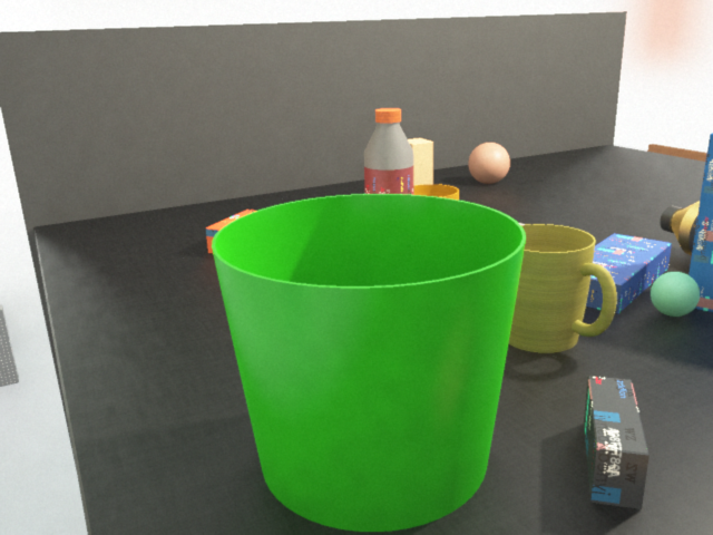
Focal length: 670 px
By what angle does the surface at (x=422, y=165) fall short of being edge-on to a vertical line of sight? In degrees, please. 0
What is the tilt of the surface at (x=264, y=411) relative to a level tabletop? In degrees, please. 84
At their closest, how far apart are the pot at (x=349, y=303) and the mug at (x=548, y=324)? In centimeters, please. 9.7
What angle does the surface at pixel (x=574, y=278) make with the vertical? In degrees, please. 3
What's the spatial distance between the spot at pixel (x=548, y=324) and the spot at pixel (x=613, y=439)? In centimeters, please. 17.1
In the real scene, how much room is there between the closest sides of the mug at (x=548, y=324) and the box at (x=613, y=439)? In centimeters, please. 8.8
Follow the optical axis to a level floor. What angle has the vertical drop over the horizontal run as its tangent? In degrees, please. 20
